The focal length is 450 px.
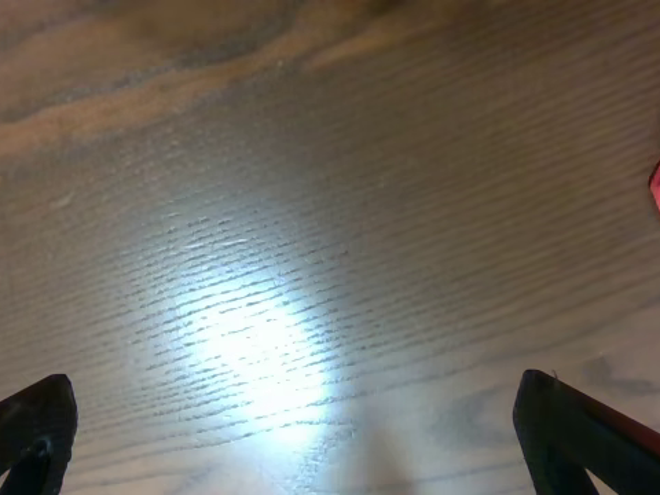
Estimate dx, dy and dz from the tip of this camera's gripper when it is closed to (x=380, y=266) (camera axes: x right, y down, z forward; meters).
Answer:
(0.032, -0.026, 0.119)

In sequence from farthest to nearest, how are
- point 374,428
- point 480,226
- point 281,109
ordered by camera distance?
point 374,428, point 480,226, point 281,109

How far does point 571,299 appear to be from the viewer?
230 mm

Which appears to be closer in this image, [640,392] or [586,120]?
[586,120]

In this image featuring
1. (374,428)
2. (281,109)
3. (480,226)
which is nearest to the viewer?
(281,109)

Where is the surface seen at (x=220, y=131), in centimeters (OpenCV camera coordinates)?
(-4.6, -4.9, 18.5)

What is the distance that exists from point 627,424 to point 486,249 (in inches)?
5.83

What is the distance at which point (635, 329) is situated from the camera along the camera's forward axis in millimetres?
240

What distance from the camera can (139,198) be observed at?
191mm

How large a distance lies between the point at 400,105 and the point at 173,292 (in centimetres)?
13.3

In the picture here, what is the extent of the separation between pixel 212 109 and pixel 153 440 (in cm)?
17.7

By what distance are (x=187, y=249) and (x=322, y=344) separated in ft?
0.267

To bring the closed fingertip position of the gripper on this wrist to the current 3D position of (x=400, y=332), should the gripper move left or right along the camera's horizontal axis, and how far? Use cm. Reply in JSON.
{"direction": "right", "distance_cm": 4.3}

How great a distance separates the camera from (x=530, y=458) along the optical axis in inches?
3.71

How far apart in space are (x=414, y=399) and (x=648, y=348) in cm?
12.4

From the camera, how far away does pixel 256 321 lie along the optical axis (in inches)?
8.53

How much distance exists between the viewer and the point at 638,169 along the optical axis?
0.211m

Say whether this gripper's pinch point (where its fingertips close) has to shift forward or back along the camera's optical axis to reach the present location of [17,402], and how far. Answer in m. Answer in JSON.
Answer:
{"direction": "back", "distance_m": 0.021}

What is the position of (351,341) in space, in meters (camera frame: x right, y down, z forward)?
(0.010, 0.047, 0.226)

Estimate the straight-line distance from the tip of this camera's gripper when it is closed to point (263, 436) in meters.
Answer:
0.163

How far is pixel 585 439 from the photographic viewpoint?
0.078 metres

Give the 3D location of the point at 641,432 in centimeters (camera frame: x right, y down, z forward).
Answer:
(4.7, 2.8, 7.1)

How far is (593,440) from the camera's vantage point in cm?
7.6

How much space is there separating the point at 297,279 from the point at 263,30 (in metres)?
0.108

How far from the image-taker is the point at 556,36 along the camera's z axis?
0.187m

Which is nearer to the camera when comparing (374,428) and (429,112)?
(429,112)

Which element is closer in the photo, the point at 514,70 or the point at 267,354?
the point at 514,70
